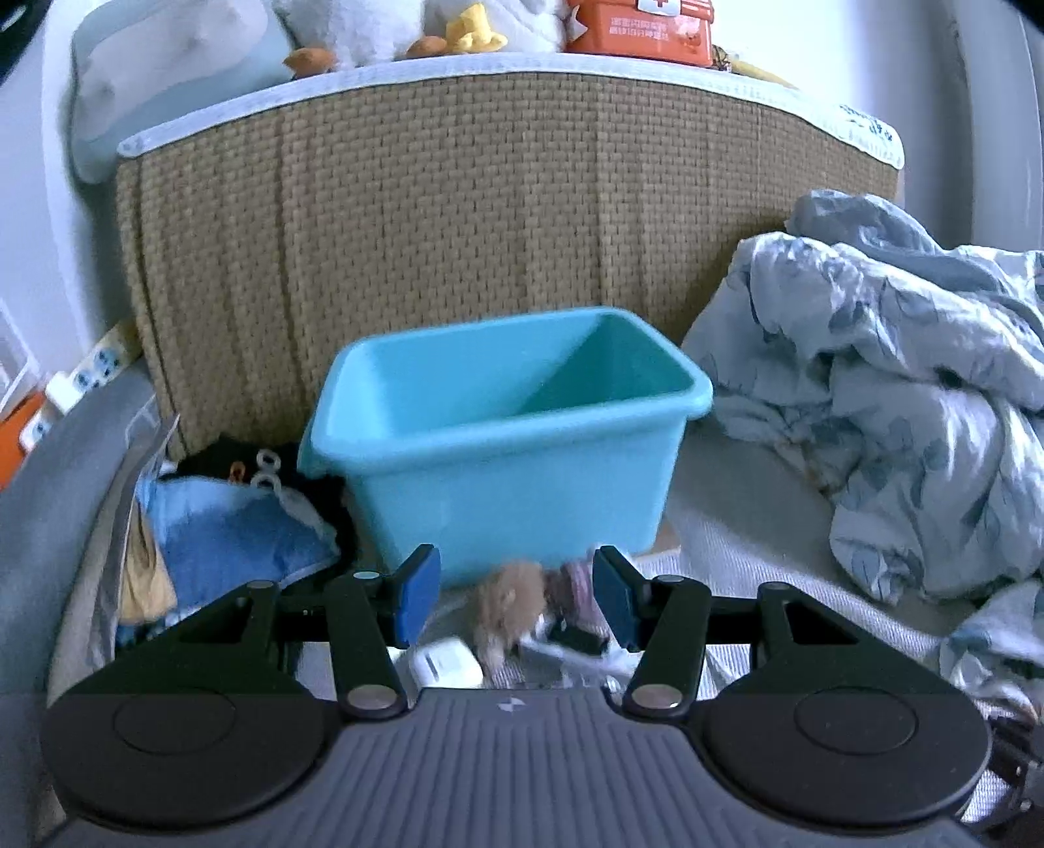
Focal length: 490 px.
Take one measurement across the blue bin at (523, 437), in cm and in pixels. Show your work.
Real size ≈ 25.4 cm
Edges: (309, 474), (686, 422)
Apparent size = √((686 − 309)² + (474 − 422)²) = 381 px
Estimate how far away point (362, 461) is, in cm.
26.0
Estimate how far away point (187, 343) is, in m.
0.434
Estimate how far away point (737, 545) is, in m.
0.376
